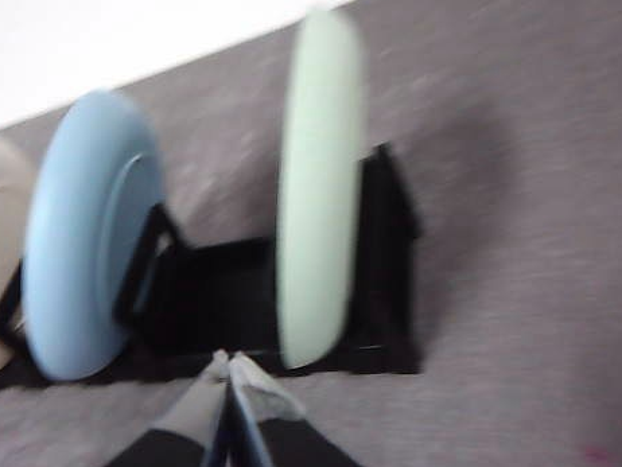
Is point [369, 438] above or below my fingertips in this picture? Below.
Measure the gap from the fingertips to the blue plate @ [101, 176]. About 23.0 centimeters.
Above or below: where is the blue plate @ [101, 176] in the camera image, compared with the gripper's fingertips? Above.
